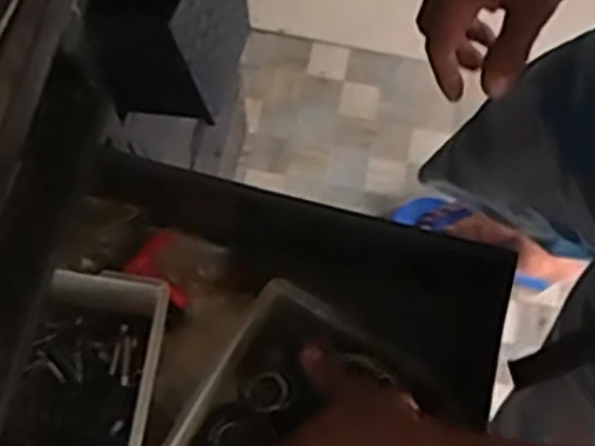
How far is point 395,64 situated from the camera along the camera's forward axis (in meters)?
1.435

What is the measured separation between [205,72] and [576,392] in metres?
0.378

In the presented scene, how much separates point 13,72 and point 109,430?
29.2 cm

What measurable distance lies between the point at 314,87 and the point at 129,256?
2.630ft

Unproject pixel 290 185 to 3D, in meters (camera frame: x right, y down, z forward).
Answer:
(-0.011, -0.061, 1.333)

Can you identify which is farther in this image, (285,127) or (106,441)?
(285,127)

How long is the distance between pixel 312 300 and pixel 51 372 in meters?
0.208

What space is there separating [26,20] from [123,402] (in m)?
0.303

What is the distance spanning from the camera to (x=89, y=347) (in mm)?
623

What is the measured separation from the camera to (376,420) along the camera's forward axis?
0.512m

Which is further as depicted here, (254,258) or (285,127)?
(285,127)

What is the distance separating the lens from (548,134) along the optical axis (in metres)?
0.683

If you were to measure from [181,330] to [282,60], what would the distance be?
837mm

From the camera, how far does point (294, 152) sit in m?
1.364

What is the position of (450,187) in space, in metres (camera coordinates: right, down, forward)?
(0.171, -0.041, 0.918)

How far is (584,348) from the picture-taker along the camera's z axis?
0.608 meters

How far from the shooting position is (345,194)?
4.392ft

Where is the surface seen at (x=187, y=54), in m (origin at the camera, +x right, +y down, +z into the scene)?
(-0.083, -0.127, 0.610)

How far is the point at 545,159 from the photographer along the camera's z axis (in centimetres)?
69.1

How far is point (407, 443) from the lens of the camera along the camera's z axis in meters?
0.492
